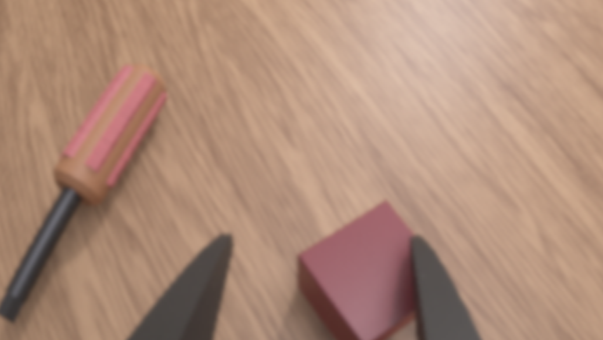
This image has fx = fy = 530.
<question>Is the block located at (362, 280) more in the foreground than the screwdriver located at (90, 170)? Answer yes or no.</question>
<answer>yes</answer>
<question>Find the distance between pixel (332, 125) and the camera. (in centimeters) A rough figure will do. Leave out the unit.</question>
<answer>25</answer>
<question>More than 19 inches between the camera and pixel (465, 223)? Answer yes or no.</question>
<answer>no</answer>
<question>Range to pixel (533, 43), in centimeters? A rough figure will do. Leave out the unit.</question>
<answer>28</answer>
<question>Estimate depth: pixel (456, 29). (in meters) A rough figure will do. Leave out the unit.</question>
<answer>0.28</answer>
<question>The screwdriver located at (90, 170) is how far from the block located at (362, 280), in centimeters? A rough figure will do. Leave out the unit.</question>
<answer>12</answer>
